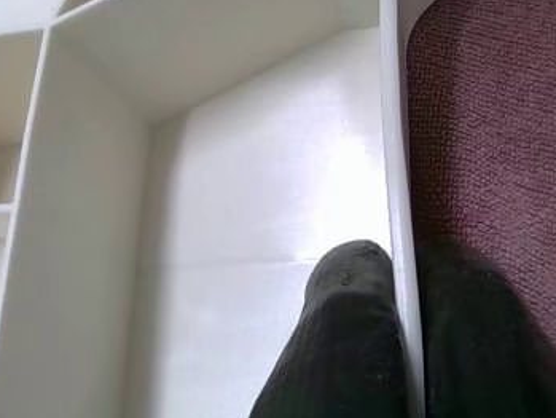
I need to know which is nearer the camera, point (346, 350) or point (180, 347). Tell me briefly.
Point (346, 350), it seems.
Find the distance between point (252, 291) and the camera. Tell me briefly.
13.5 cm or so.
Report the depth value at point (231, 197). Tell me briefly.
The camera is 14.5 cm from point (231, 197).
